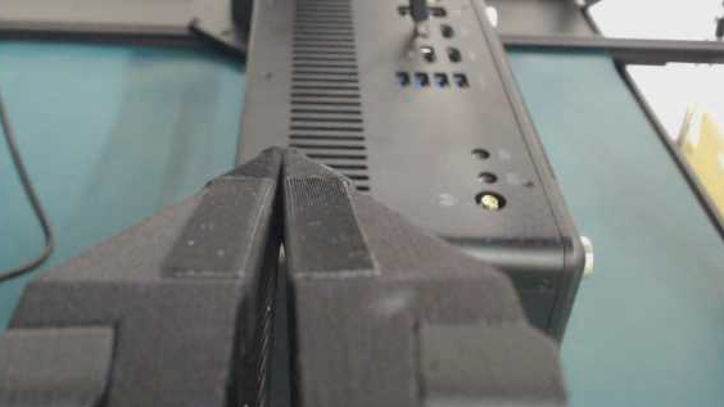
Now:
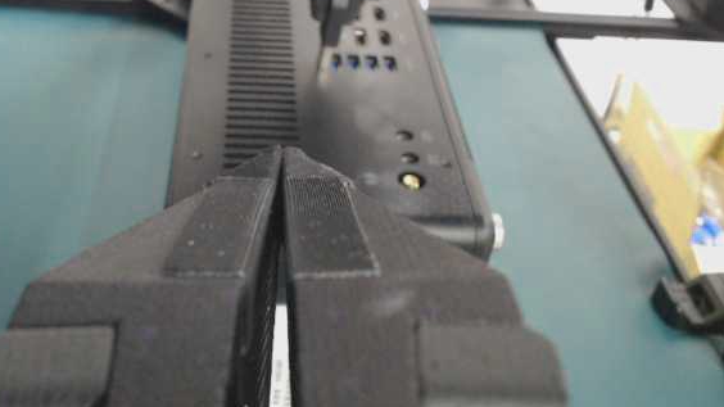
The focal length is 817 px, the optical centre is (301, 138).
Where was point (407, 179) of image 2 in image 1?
[485, 199]
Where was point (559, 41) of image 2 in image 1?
[629, 69]
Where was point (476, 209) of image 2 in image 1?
[563, 231]
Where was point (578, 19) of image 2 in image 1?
[649, 45]
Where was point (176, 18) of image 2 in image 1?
[234, 50]
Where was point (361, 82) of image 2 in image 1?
[431, 101]
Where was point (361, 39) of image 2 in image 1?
[428, 56]
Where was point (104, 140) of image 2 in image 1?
[161, 172]
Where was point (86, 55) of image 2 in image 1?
[143, 89]
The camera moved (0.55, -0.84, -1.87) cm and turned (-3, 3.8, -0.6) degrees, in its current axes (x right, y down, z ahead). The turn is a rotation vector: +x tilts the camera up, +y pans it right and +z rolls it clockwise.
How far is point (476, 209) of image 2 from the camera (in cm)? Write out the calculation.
Same point in image 1: (563, 231)
Lens distortion: small
Without the rotation = (563, 231) rotated by (3, -3.8, 0.6) degrees = (503, 189)
Shift in x = 503 - 476 = 27 px
Pixels from centre = 503 - 301 = 202 px
Depth = (focal length * move right - pixels from centre * move ahead) / shift = (817 * 0.55 - 202 * (-1.87)) / 27 = (449.35 - (-377.74)) / 27 = 827.09 / 27 = 30.6 cm
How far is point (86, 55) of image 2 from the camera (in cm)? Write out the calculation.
Same point in image 1: (143, 89)
Lens distortion: small
Without the rotation = (143, 89) rotated by (3, -3.8, 0.6) degrees = (86, 43)
Shift in y = 43 - 55 = -12 px
Pixels from centre = 43 - 138 = -95 px
Depth = (focal length * move down - pixels from centre * move ahead) / shift = (817 * (-0.84) - (-95) * (-1.87)) / (-12) = (-686.28 - 177.65) / (-12) = -863.93 / (-12) = 72.0 cm
